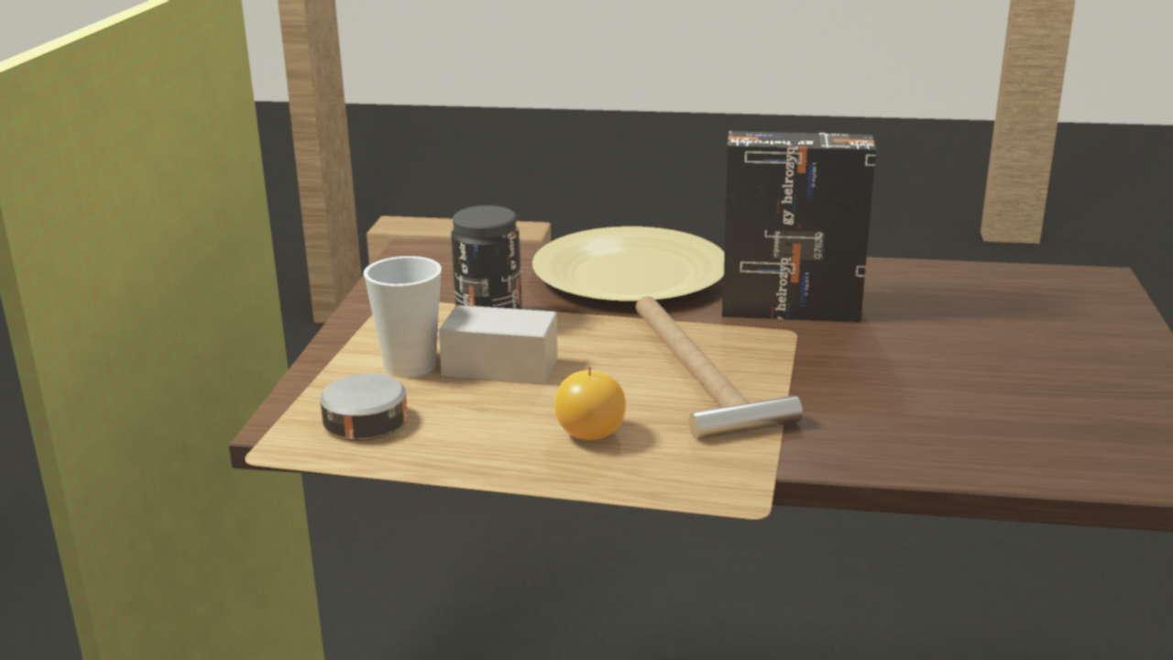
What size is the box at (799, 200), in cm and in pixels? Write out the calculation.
Actual span ≈ 21.7 cm
Edge pixels: (795, 319), (802, 133)
Span in pixels = √((802 − 795)² + (319 − 133)²) = 186 px
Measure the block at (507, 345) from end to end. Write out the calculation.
Actual span ≈ 12.4 cm
Edge pixels: (439, 341), (556, 348)
Span in pixels = √((556 − 439)² + (348 − 341)²) = 117 px
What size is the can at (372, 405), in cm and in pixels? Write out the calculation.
Actual span ≈ 8.3 cm
Edge pixels: (321, 411), (406, 402)
Span in pixels = √((406 − 321)² + (411 − 402)²) = 85 px
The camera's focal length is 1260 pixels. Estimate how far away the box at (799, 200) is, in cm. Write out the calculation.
Depth = focal length × actual span / span in pixels = 1260 × 21.7 / 186 = 147.0 cm
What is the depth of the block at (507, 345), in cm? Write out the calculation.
Depth = focal length × actual span / span in pixels = 1260 × 12.4 / 117 = 133.5 cm
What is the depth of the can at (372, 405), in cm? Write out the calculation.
Depth = focal length × actual span / span in pixels = 1260 × 8.3 / 85 = 123.0 cm
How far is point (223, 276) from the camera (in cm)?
163.5
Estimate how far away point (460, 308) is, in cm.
138.2
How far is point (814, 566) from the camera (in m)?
2.606
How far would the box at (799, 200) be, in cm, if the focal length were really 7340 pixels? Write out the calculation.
Depth = focal length × actual span / span in pixels = 7340 × 21.7 / 186 = 856.3 cm
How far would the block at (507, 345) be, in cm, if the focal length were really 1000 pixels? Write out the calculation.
Depth = focal length × actual span / span in pixels = 1000 × 12.4 / 117 = 106.0 cm
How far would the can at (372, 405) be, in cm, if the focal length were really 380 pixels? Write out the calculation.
Depth = focal length × actual span / span in pixels = 380 × 8.3 / 85 = 37.1 cm
